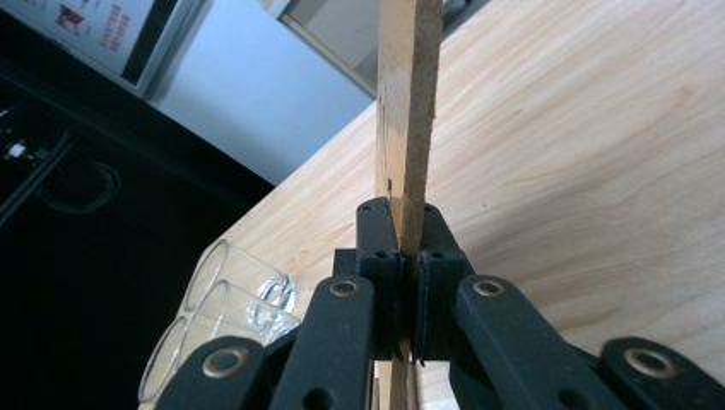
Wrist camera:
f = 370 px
### How far away from the viewer does the board at [409, 110] sit? Use centimeters. Round it.
7

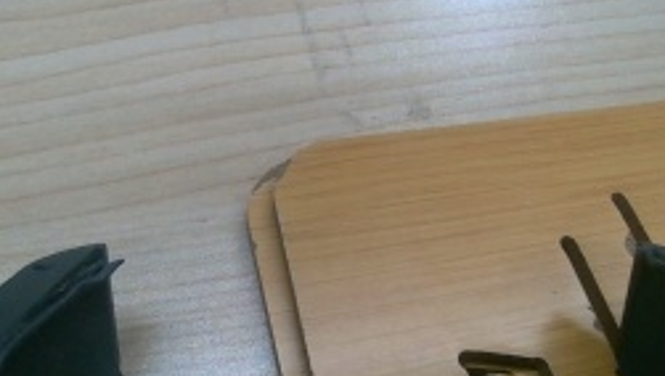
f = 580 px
### How far away from the viewer does the spot at [486, 250] sit? Use centimeters. Round it.
11

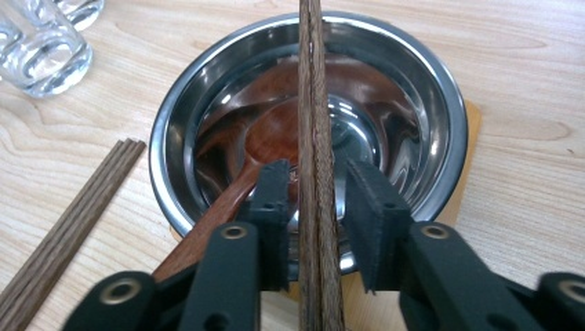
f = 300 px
### How far away from the viewer does the reddish spoon at [266, 141] sit? Use centimeters. Round it.
16

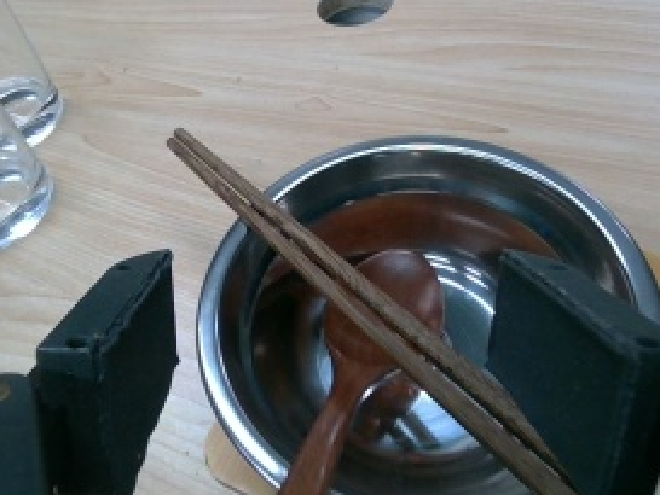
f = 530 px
### How far away from the viewer does the steel bowl at [467, 300] sit? Use centimeters. Round it.
20

